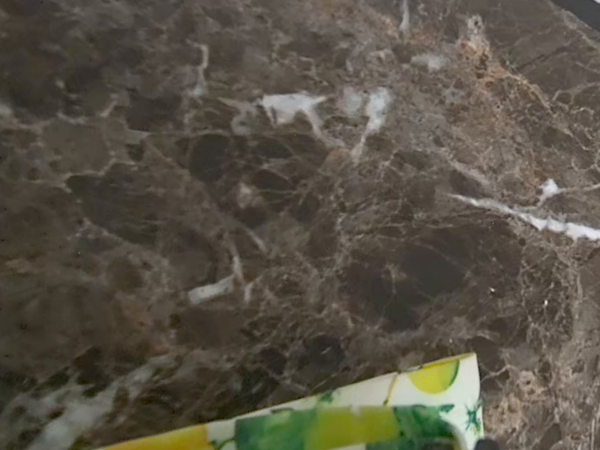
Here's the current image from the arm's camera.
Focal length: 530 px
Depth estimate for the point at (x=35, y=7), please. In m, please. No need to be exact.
0.15 metres
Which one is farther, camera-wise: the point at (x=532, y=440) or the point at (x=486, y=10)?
the point at (x=486, y=10)
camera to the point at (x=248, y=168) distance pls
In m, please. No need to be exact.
0.16 metres
